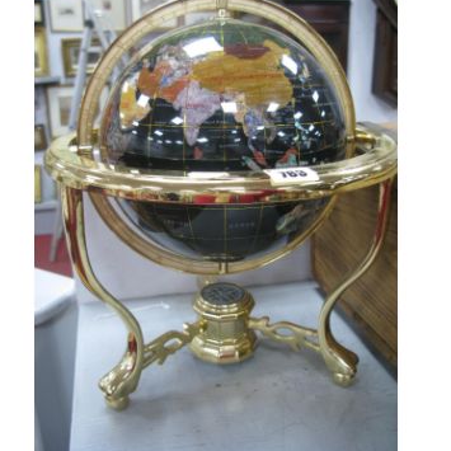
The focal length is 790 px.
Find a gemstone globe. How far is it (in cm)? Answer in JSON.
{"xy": [222, 134], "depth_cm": 96.3}
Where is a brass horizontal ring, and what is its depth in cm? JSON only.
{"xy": [225, 181], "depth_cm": 90.6}
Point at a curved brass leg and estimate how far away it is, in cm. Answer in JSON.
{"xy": [135, 339], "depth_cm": 109.3}
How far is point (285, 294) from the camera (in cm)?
141.1
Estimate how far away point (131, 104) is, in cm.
101.8
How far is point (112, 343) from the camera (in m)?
1.25
